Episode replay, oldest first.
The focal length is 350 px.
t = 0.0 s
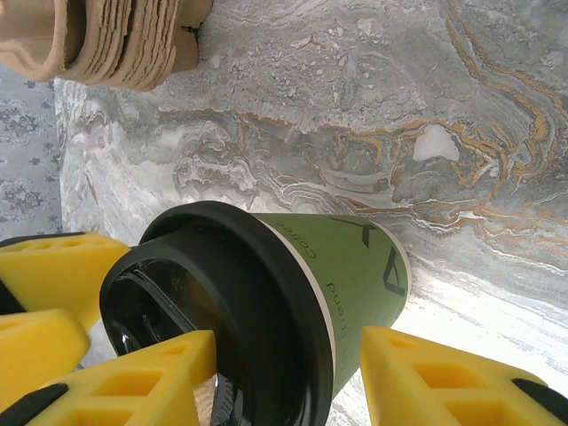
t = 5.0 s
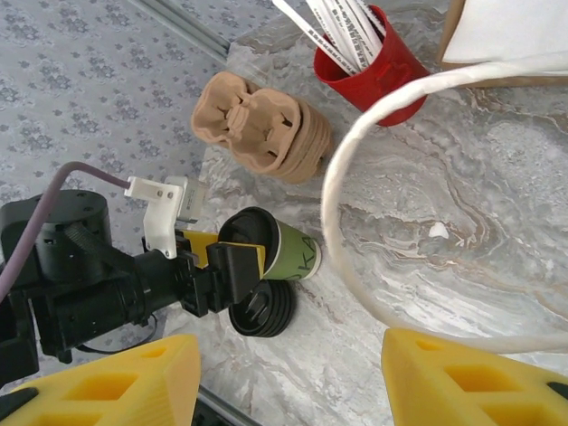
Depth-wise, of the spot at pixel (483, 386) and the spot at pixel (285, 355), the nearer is the spot at pixel (483, 386).
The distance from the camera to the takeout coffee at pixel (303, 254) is 44.8 centimetres.
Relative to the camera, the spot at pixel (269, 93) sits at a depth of 46.1 centimetres.
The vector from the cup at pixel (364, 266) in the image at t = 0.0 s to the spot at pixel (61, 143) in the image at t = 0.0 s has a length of 51.0 centimetres.
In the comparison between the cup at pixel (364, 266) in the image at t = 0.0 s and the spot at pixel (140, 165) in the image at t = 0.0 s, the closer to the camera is the cup at pixel (364, 266) in the image at t = 0.0 s.
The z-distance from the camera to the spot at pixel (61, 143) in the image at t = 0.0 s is 48.5 centimetres.
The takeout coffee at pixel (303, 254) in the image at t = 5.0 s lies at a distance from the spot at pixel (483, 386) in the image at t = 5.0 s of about 37.8 centimetres.
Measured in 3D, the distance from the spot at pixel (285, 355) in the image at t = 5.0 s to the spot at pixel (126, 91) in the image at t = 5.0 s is 60.0 centimetres.
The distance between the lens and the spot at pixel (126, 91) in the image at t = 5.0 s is 72.2 centimetres.
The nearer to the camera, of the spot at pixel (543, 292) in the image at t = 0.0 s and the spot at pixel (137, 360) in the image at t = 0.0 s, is the spot at pixel (137, 360) in the image at t = 0.0 s.
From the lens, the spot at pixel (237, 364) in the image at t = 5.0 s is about 55.3 centimetres away.
